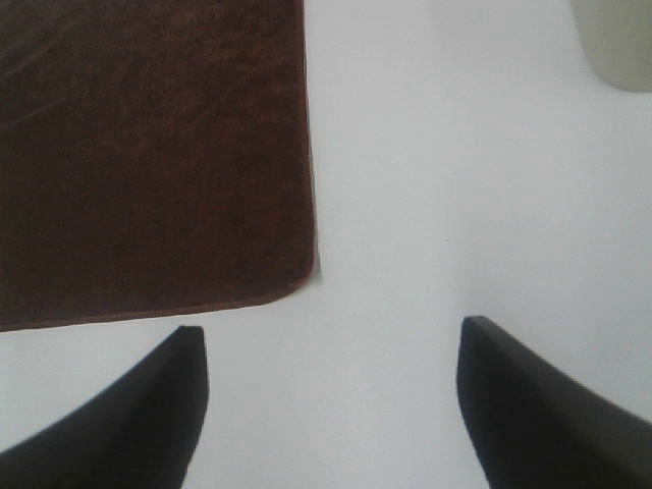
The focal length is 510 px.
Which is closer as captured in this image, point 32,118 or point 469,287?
point 469,287

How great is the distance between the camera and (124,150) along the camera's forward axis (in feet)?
1.29

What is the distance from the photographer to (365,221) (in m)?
0.33

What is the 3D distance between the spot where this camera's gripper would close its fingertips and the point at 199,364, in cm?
2.9

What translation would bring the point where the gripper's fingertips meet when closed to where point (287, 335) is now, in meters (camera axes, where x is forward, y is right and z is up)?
(0.201, -0.024, -0.037)

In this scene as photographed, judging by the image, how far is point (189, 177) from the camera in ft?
1.22

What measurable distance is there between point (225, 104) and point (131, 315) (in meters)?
0.17

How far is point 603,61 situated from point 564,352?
6.62 inches

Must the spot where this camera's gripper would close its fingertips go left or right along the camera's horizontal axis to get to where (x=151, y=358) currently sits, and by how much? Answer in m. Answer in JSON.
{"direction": "left", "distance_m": 0.034}

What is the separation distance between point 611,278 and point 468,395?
0.20 meters

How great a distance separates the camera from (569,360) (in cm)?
26.9

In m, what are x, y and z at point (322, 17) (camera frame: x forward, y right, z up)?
(0.376, -0.003, 0.153)

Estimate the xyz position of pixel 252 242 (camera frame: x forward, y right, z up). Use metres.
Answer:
(0.344, -0.050, -0.011)

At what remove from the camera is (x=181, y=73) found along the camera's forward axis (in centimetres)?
39.8

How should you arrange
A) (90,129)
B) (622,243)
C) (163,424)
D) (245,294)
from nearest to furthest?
(163,424) < (622,243) < (245,294) < (90,129)

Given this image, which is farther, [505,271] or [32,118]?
[32,118]

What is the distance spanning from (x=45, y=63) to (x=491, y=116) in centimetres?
37.3

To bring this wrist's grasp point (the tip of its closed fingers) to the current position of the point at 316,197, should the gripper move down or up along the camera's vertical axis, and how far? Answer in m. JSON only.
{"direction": "up", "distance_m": 0.051}

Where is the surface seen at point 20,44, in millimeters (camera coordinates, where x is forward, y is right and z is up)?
(458, -272, 163)

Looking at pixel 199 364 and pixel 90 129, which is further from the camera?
pixel 90 129

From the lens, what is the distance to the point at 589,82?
305 mm

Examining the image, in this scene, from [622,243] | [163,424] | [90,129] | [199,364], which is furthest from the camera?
[90,129]

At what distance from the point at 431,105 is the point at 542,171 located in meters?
0.08

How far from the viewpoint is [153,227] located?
36.9 centimetres

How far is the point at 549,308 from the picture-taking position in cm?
27.8

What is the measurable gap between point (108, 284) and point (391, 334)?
207 millimetres

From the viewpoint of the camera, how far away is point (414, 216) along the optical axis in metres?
0.32
